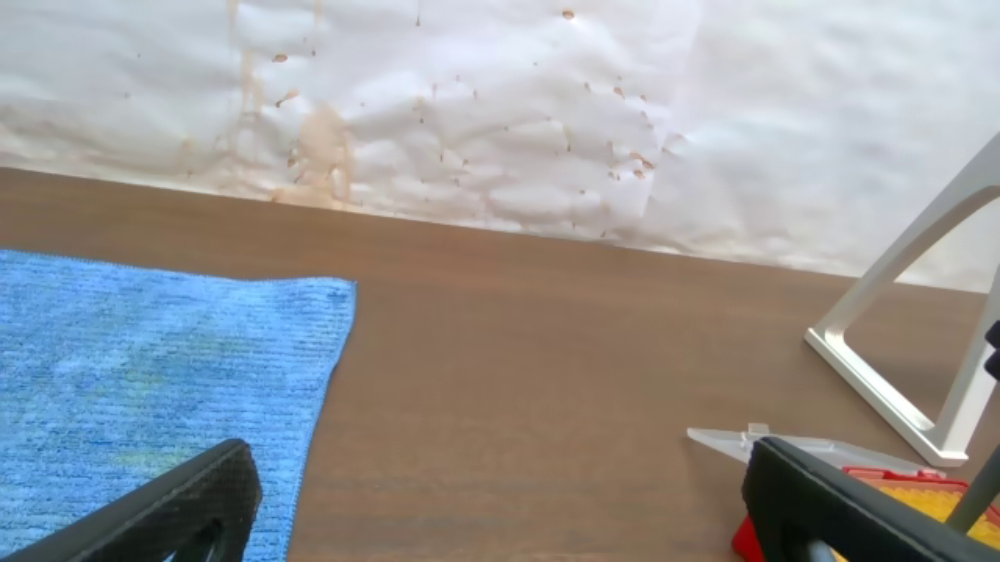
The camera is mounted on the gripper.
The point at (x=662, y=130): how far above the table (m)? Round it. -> It's 0.15 metres up.
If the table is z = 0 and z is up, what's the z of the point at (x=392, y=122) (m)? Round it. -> Its height is 0.11 metres.
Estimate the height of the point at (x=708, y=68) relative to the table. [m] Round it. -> It's 0.22 metres up.
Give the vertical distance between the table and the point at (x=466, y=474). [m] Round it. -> Its height is 0.00 metres.
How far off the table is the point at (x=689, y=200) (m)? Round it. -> Its height is 0.07 metres.
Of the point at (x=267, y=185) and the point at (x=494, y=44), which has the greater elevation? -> It's the point at (x=494, y=44).
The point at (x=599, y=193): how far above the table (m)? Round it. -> Its height is 0.06 metres.
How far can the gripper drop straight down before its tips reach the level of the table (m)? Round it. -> The drop is 0.17 metres.
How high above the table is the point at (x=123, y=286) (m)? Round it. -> It's 0.00 metres up.
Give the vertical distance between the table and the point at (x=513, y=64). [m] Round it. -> It's 0.19 metres up.
